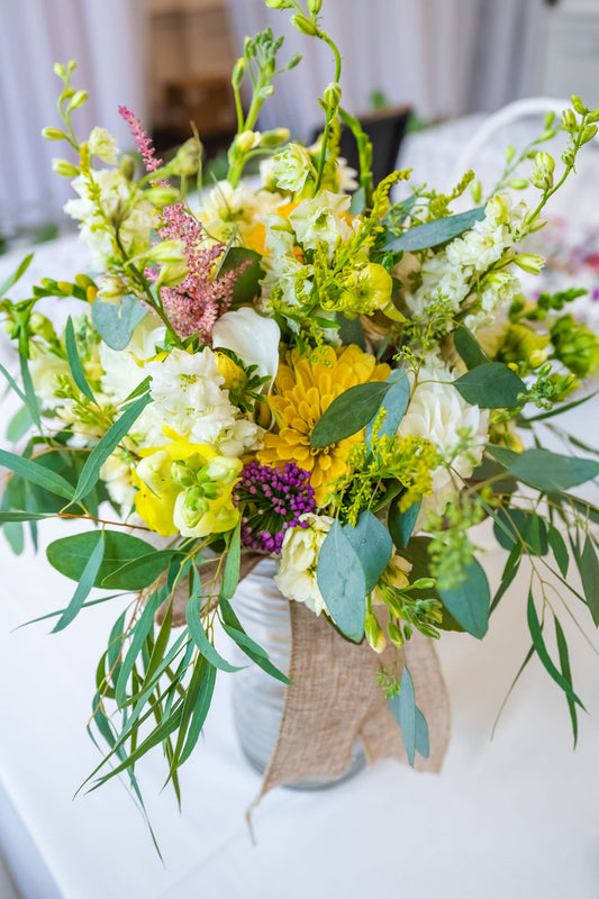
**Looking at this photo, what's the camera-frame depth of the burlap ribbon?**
67.9 cm.

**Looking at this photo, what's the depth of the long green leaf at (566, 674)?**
57.8 cm.

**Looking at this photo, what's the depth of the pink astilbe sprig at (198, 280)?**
55.2 cm.

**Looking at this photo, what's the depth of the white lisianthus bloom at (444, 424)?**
56.0 cm.

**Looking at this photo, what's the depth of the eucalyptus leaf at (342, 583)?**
53.6 cm.

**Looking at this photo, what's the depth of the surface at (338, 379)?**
57.5 cm.

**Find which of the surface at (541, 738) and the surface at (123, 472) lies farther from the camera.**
The surface at (541, 738).

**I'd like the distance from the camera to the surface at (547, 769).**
73.0 cm.

